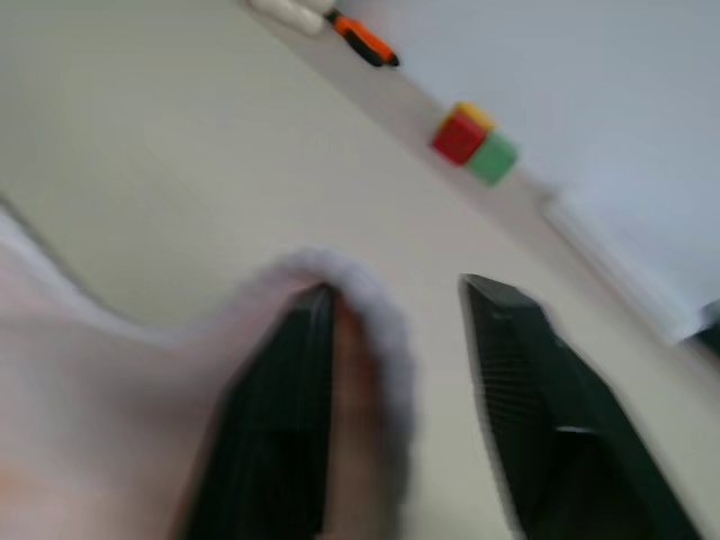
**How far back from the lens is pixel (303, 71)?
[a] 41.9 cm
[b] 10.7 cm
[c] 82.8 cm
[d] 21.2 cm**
a

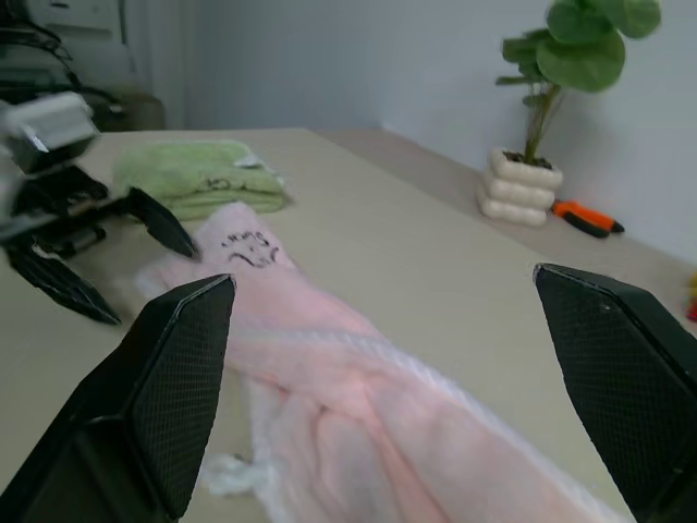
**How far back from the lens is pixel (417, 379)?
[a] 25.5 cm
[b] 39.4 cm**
a

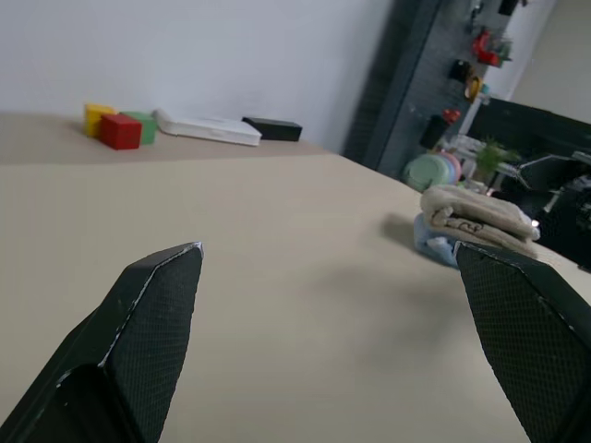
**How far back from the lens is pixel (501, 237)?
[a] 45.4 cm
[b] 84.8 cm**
a

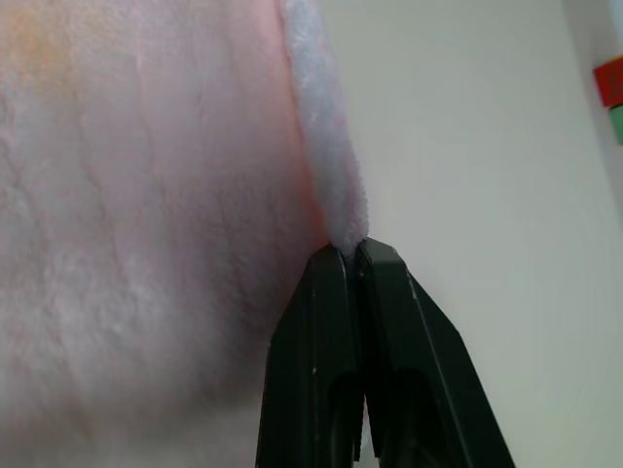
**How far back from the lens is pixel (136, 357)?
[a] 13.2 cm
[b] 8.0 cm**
b

